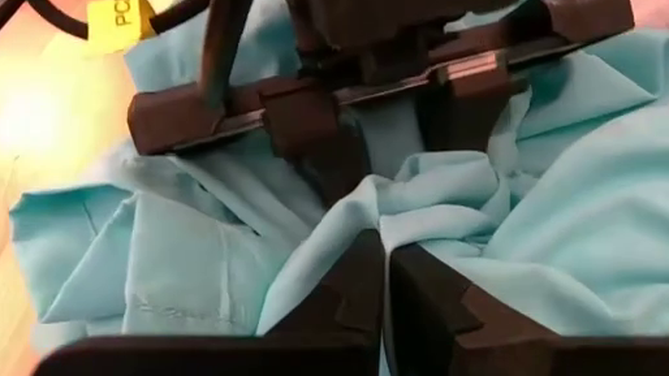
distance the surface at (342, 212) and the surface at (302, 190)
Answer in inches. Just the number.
2.0

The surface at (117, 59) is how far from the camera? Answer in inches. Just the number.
11.1

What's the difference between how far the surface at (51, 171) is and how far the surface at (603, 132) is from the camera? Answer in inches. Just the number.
2.7

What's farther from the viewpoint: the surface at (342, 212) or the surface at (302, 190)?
surface at (302, 190)

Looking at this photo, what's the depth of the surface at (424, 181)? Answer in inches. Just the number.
5.5

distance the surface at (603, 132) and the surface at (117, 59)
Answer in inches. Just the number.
11.2

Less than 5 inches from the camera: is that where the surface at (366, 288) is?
yes

